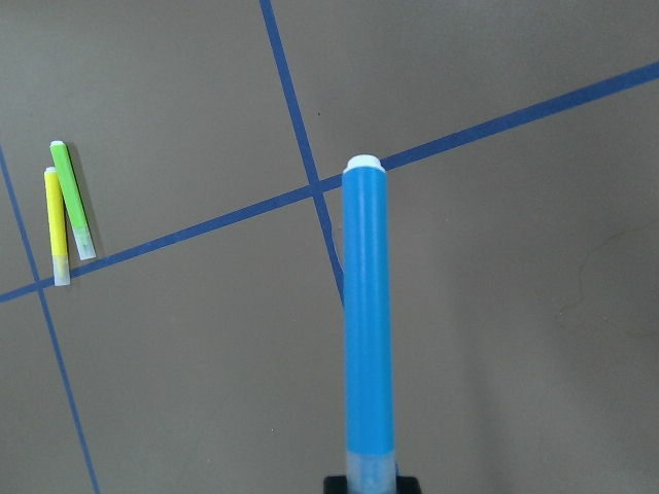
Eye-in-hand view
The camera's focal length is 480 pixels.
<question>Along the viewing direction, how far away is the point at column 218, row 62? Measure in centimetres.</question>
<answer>~42.5 centimetres.</answer>
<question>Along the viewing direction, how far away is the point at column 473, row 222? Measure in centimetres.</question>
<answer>~34.9 centimetres.</answer>
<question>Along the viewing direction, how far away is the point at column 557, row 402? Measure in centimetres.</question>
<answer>~33.9 centimetres.</answer>
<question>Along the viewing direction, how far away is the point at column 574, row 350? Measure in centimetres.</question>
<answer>~33.0 centimetres.</answer>
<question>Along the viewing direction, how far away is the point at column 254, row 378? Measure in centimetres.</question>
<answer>~45.0 centimetres.</answer>
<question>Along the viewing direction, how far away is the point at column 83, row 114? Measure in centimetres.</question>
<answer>~50.4 centimetres.</answer>
